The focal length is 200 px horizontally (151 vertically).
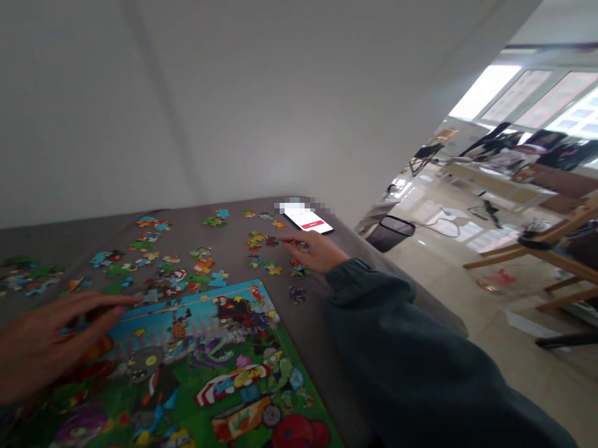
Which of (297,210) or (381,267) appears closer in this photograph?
(381,267)

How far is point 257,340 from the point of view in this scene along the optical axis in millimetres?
250

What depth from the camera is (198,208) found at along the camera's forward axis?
438mm

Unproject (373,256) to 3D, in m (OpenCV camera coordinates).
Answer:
(0.160, 0.095, 0.456)

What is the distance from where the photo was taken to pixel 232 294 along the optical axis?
0.295 metres

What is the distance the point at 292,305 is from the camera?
30.7 cm

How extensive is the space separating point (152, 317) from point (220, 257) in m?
0.143

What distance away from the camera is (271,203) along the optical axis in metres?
0.538

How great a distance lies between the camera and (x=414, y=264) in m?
1.776

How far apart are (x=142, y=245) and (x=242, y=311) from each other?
229mm

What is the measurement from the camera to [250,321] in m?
0.267

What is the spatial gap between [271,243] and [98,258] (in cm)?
28.3

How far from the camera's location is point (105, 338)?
208mm

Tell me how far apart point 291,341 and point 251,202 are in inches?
16.08

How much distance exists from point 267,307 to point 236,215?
0.267m

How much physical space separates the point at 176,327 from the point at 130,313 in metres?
0.065

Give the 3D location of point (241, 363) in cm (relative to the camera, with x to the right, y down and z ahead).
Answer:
(-6.7, 21.5, 22.3)

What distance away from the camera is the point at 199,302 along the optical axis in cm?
27.1

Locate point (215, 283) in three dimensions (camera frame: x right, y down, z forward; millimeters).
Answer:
(-132, 125, 303)
